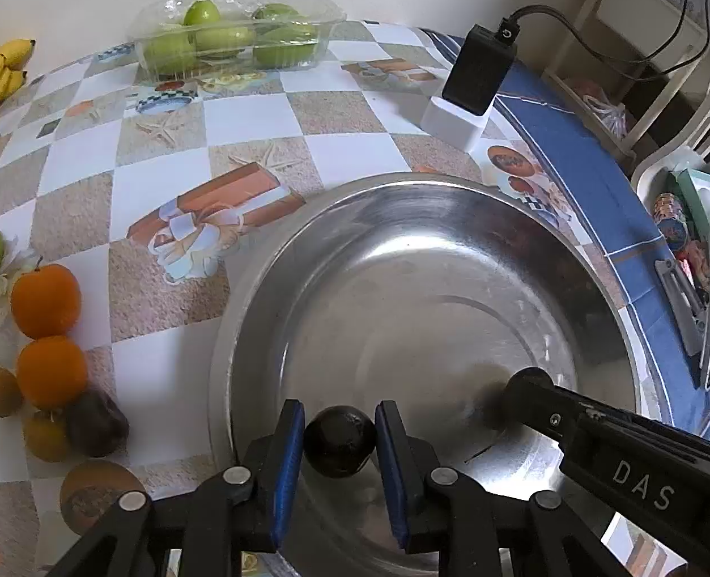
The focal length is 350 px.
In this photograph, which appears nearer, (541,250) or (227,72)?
(541,250)

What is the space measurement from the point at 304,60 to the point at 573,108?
41.2 centimetres

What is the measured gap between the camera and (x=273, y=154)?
0.209 meters

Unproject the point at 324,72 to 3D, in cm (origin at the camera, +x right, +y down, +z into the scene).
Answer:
(-2.5, -19.6, 27.1)

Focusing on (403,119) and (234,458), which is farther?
(403,119)

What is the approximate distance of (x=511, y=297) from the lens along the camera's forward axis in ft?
0.644

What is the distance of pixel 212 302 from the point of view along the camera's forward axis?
15.7 cm

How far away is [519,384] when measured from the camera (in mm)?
149

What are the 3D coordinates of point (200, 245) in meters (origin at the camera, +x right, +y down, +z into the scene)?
(-0.080, -0.024, 0.169)

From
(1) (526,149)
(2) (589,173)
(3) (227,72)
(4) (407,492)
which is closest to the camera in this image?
(4) (407,492)

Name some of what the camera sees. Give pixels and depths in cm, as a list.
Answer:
- dark round fruit (339, 444): 10.7 cm
- white block (456, 122): 24.0 cm
- wide steel bowl (443, 214): 19.1 cm

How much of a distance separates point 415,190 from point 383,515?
0.160 meters

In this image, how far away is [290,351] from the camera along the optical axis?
14.9cm

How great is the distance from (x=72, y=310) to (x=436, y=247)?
0.639 feet

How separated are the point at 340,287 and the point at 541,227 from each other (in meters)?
0.130

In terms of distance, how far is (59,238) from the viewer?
0.151 meters

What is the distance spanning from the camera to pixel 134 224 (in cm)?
16.6

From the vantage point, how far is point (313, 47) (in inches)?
9.81
